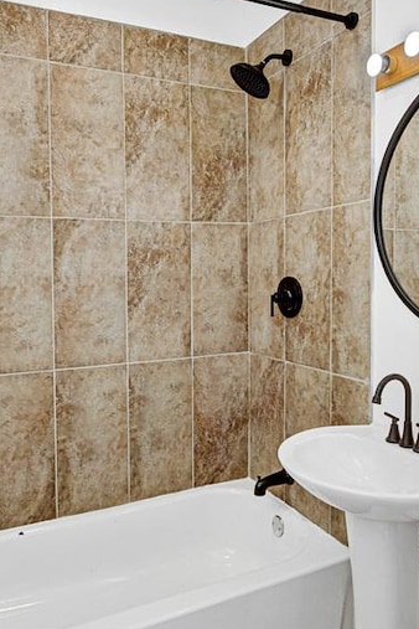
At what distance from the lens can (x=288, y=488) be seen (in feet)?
8.24

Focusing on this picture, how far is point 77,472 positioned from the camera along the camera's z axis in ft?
8.00

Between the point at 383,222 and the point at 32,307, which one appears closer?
the point at 383,222

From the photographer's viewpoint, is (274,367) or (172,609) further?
(274,367)

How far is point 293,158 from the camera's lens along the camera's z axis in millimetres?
2467

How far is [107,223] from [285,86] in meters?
0.92

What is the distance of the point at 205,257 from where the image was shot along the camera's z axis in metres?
2.72

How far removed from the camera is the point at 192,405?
2694 millimetres

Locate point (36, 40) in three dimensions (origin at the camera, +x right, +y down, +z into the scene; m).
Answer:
(-0.65, -1.02, 2.39)

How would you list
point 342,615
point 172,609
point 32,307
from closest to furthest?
point 172,609 < point 342,615 < point 32,307

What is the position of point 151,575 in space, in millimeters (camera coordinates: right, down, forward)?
(-247, 1113, 2412)

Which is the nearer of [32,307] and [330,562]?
[330,562]

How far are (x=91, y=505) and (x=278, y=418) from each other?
0.90m

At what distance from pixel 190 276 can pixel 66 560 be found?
4.32ft

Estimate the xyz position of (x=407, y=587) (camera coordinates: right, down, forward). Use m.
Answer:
(0.56, 0.77, 1.59)

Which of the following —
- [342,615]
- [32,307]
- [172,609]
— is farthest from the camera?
[32,307]

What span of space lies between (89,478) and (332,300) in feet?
4.10

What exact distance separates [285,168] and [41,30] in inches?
42.0

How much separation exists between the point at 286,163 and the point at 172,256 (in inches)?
24.1

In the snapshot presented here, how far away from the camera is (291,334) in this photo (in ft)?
8.12

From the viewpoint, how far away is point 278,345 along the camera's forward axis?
2580mm

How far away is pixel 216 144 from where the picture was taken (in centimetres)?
274

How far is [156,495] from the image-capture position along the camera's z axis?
2.60 m
